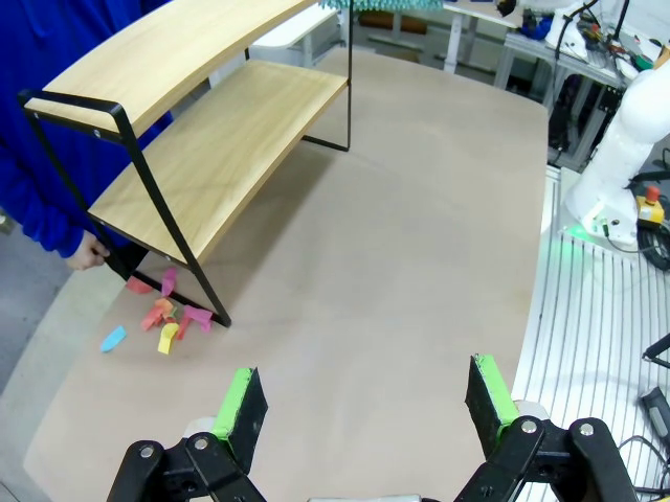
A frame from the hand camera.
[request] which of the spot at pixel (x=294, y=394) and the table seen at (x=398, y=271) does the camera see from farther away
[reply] the table seen at (x=398, y=271)
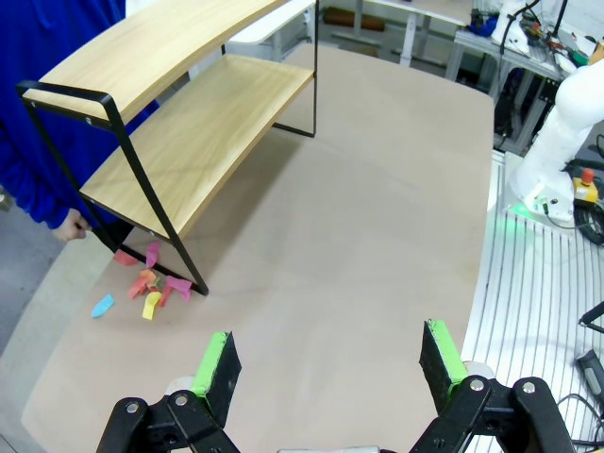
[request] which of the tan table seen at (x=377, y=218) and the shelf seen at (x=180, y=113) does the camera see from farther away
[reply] the tan table
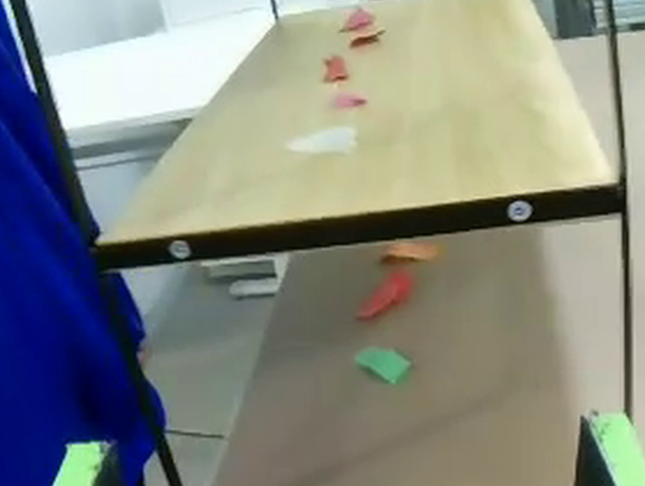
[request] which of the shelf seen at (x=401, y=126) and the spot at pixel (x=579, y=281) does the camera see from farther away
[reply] the spot at pixel (x=579, y=281)
